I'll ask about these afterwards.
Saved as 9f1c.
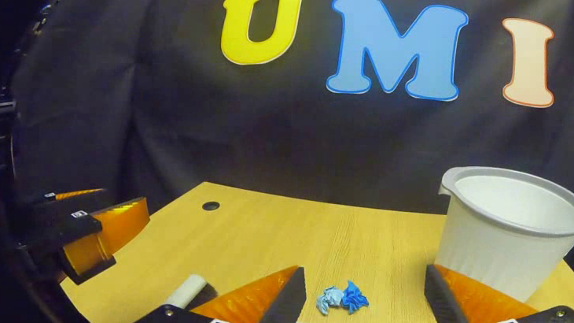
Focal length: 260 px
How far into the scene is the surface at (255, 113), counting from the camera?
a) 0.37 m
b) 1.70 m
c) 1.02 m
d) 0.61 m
d)
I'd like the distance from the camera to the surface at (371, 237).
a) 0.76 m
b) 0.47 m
b)
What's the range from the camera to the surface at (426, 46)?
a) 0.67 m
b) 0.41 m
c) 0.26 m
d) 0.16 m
b)
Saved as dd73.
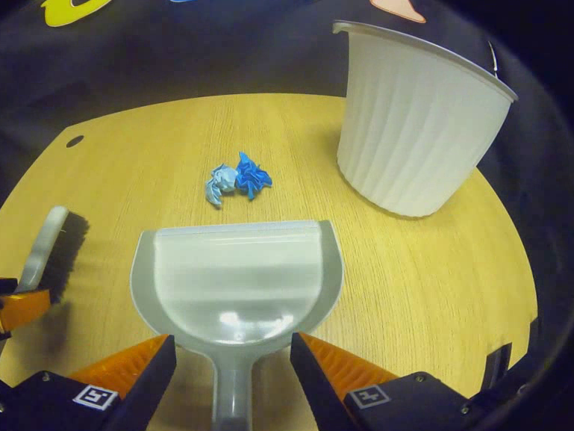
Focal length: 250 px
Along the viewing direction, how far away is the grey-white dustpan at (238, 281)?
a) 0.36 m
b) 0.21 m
b)
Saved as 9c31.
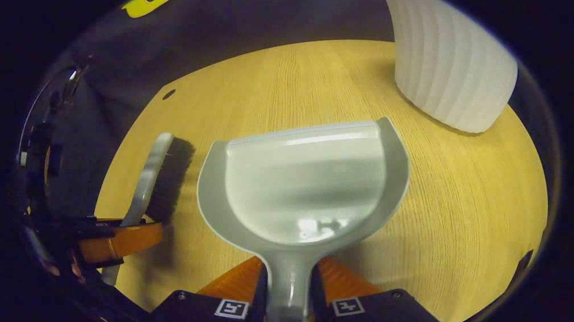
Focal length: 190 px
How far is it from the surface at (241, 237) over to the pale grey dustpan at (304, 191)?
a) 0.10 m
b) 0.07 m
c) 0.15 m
b)
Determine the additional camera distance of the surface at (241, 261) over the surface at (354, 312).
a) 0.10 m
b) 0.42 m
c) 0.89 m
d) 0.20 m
a)
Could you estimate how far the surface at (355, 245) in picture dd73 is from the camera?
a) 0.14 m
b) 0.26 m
b)
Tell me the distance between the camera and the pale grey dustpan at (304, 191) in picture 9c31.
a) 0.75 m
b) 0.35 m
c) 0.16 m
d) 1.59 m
c)
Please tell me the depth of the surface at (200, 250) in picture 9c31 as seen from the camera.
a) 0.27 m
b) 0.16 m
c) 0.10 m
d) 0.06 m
b)
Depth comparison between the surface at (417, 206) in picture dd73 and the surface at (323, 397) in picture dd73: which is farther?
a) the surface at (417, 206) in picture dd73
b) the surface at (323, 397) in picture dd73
a)
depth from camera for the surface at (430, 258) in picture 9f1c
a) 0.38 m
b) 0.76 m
a)
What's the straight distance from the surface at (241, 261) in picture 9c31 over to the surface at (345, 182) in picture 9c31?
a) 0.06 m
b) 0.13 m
b)
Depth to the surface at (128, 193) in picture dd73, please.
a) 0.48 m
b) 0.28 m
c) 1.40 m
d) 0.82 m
b)
